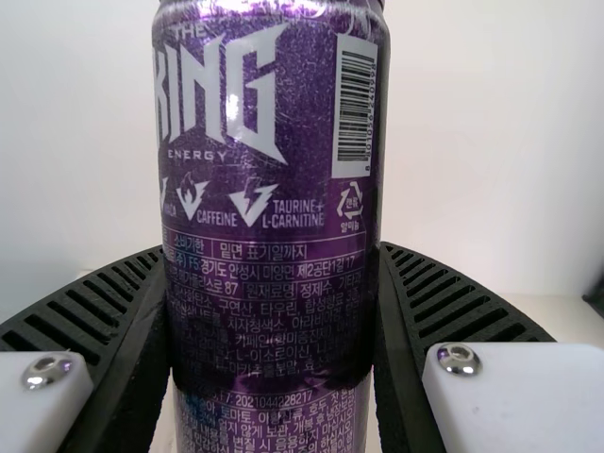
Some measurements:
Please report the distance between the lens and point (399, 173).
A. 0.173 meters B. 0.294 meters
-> B
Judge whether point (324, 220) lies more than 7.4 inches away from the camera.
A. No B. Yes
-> A
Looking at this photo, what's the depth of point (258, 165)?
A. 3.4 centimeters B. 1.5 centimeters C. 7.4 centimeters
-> C
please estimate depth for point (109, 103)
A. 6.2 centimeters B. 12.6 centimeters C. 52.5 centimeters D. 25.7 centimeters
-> D
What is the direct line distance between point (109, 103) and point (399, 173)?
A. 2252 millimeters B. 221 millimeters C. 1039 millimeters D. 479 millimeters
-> B
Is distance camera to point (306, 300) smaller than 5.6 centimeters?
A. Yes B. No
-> B
